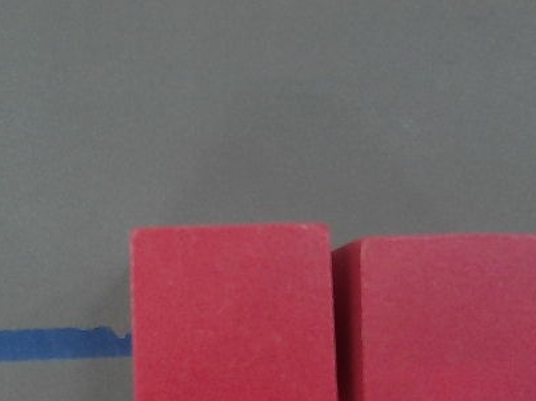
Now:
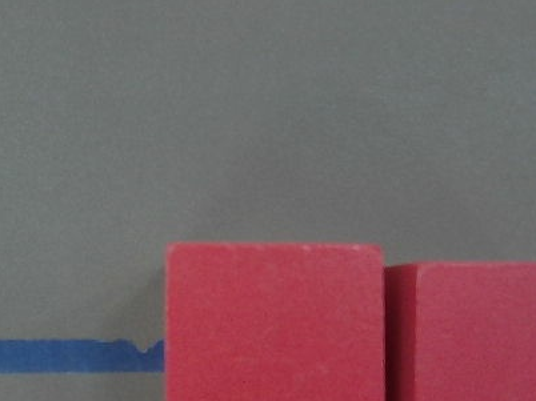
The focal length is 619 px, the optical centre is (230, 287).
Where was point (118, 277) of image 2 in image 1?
[96, 269]
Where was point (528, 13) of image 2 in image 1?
[473, 9]
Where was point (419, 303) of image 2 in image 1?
[364, 275]
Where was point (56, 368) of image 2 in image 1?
[41, 356]
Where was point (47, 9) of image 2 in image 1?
[22, 24]
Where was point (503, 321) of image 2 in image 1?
[442, 289]
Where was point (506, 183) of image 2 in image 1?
[458, 167]
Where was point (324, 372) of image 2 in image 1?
[279, 341]
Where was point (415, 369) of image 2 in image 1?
[362, 336]
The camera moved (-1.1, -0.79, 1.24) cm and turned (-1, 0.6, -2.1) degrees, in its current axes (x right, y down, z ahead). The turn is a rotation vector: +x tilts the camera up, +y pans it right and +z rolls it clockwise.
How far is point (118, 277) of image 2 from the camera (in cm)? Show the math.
Match in image 1: (96, 269)
Lens distortion: small
With the camera's turn undone = (96, 269) rotated by (1, -0.6, 2.1) degrees = (90, 253)
Disparity in x = 90 - 118 = -28 px
Pixels from centre = 90 - 230 = -140 px
Depth = (focal length * move right - pixels from centre * move ahead) / disparity = (619 * (-1.1) - (-140) * 1.24) / (-28) = (-680.9 - (-173.6)) / (-28) = -507.3 / (-28) = 18.1 cm
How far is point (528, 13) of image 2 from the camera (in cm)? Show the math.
Match in image 1: (473, 9)
Lens distortion: small
With the camera's turn undone = (473, 9) rotated by (1, -0.6, 2.1) degrees = (478, 6)
Disparity in x = 478 - 528 = -50 px
Pixels from centre = 478 - 230 = 248 px
Depth = (focal length * move right - pixels from centre * move ahead) / disparity = (619 * (-1.1) - 248 * 1.24) / (-50) = (-680.9 - 307.52) / (-50) = -988.42 / (-50) = 19.8 cm
